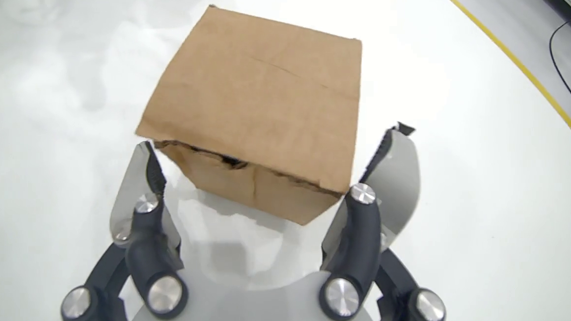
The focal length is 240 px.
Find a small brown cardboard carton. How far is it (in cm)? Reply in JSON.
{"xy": [262, 81], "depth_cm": 9.3}
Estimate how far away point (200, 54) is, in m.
0.098
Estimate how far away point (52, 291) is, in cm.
13.5
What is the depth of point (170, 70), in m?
0.093
